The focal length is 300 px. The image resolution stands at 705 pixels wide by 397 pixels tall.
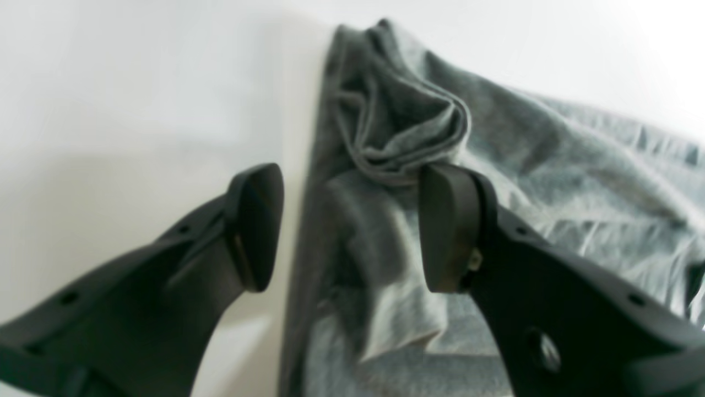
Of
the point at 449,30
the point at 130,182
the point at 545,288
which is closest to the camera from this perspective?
the point at 545,288

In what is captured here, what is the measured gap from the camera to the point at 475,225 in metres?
0.080

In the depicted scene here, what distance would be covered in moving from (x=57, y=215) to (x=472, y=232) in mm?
118

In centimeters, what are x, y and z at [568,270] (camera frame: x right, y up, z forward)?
(4.2, -1.4, 6.0)

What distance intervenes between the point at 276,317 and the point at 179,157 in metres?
0.064

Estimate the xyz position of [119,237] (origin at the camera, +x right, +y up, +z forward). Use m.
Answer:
(-0.074, -0.011, 0.092)

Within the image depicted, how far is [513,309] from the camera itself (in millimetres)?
74

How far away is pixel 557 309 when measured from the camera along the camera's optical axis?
0.062 metres

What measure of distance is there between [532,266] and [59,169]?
128mm

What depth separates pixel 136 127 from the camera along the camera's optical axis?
89 mm

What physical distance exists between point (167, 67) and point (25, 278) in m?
0.074

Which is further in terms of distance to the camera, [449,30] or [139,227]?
[449,30]

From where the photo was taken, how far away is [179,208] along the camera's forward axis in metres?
0.098

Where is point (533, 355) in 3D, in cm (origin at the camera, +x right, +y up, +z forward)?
(4.0, -3.5, 6.8)

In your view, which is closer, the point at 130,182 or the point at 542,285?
the point at 542,285

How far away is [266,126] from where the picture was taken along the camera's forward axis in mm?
104

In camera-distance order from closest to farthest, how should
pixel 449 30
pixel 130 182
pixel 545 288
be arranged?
pixel 545 288 → pixel 130 182 → pixel 449 30

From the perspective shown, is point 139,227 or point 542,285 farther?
point 139,227

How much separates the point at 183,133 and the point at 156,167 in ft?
0.044

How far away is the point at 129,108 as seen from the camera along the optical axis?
8.8 centimetres

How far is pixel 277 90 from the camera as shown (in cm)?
10.2

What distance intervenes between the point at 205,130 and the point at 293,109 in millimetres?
30

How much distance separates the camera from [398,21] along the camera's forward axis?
0.405ft
